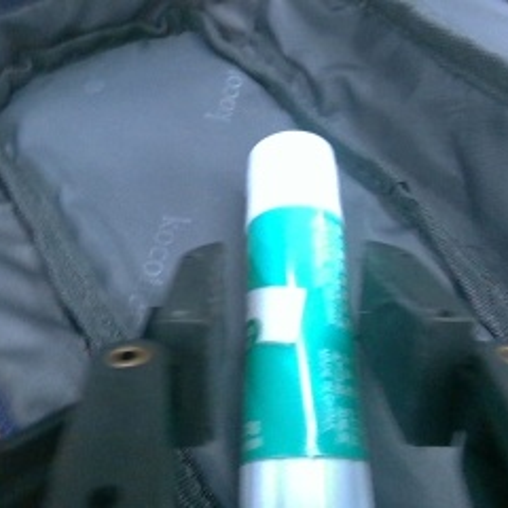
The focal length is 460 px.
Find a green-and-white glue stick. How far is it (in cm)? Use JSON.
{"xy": [303, 470], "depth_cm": 7.2}
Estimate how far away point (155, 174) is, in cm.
14.6
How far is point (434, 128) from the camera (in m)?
0.137
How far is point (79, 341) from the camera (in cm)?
11.3
